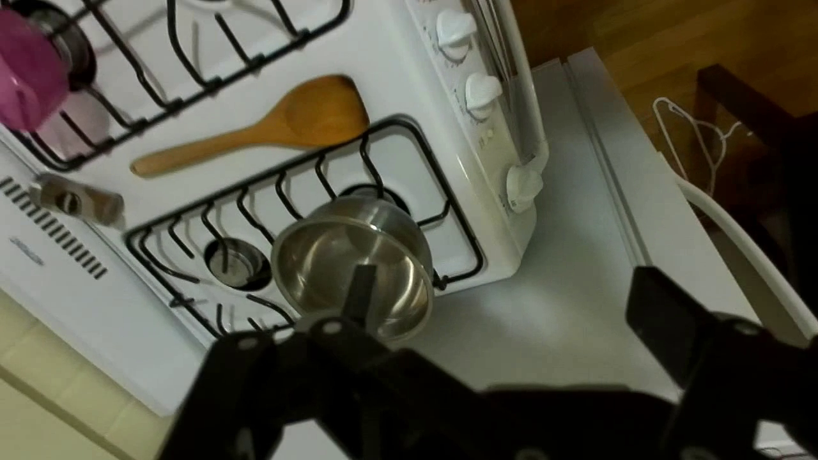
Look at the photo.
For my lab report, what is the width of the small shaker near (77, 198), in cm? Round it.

It's about 4cm across.

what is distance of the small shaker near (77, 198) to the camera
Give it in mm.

About 582mm.

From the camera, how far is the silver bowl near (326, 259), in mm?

It's 542mm away.

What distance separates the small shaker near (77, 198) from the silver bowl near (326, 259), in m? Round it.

I'd say 0.33m.

